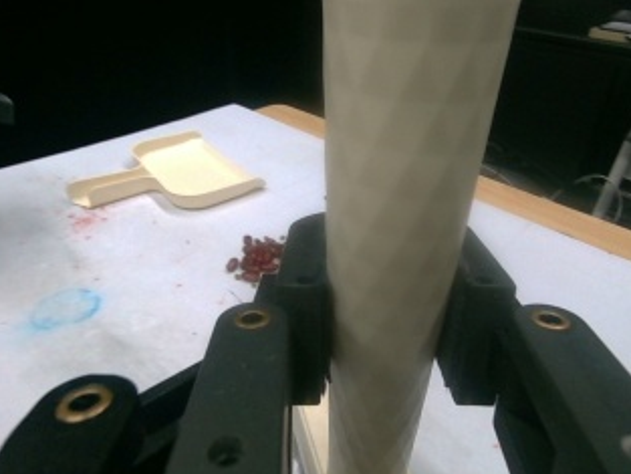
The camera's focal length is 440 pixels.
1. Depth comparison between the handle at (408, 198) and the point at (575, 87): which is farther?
The point at (575, 87) is further.
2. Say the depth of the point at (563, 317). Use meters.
It's roughly 0.069 meters from the lens.
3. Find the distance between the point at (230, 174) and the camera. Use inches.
Close to 21.4 inches.
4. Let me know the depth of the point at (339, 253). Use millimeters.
It's 76 millimeters away.
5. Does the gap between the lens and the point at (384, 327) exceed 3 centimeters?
yes
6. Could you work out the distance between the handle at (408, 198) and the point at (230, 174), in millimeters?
Around 498 millimeters.
